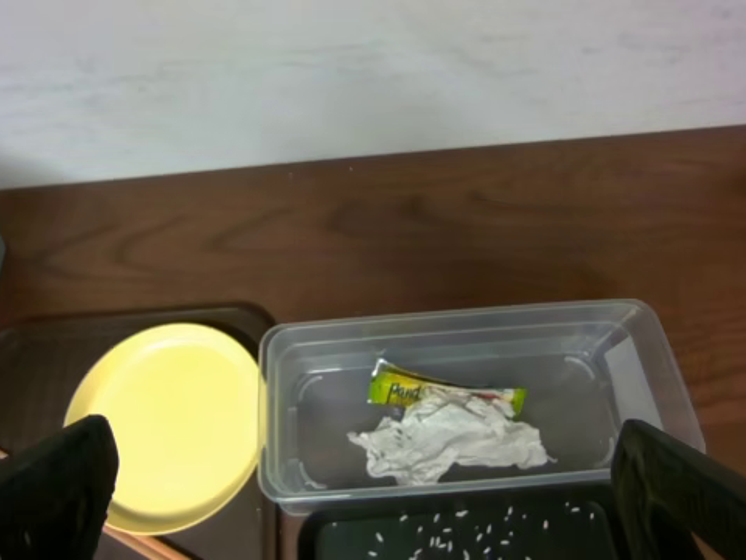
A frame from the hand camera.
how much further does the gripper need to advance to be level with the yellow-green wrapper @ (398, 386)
Approximately 31.3 cm.

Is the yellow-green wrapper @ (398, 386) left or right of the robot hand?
Going by the photo, right.

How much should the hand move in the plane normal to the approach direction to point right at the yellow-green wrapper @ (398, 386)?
It's 3.6 cm right and 21.5 cm down in the gripper's frame.

